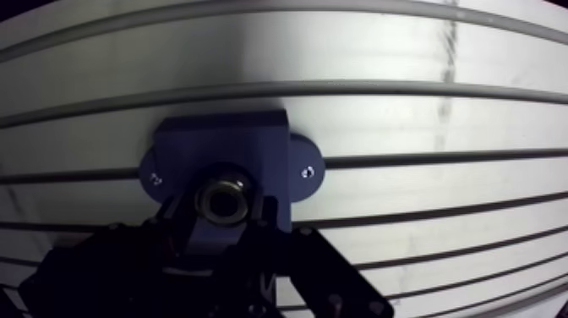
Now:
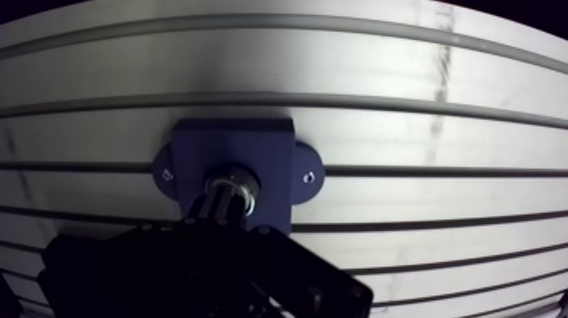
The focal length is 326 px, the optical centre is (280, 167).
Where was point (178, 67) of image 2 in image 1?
[159, 62]
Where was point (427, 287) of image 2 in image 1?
[439, 276]
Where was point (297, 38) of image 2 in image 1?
[287, 21]
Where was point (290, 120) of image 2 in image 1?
[283, 111]
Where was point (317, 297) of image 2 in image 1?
moved
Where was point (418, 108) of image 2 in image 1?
[424, 90]
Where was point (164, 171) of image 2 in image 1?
[152, 175]
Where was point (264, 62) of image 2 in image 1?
[252, 50]
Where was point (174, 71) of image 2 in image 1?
[155, 67]
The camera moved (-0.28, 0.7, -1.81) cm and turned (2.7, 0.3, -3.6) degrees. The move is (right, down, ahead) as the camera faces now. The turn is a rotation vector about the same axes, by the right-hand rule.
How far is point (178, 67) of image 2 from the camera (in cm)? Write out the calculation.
Same point in image 1: (159, 62)
Lens distortion: too large to triangulate
Depth by eye: about 19.1 cm
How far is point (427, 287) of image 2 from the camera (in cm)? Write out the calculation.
Same point in image 1: (439, 276)
Lens distortion: too large to triangulate
Depth by eye: about 28.6 cm
